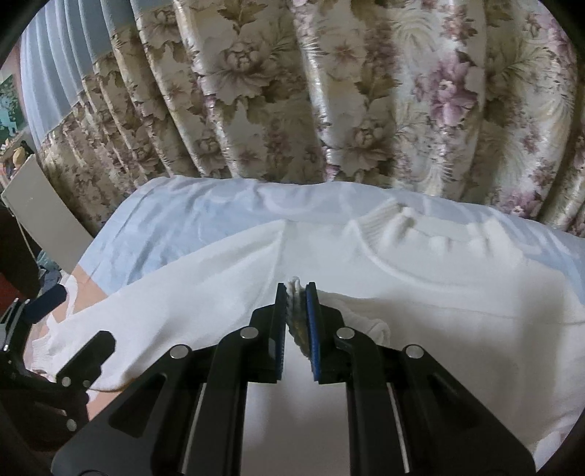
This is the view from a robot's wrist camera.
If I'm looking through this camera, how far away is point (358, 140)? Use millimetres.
Approximately 416 mm
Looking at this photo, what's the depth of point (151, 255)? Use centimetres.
Approximately 25 cm
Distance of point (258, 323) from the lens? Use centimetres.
Approximately 8 cm
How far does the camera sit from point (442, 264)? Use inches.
Approximately 7 in
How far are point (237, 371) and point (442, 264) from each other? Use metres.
Approximately 0.19 m
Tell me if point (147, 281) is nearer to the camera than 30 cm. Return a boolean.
True
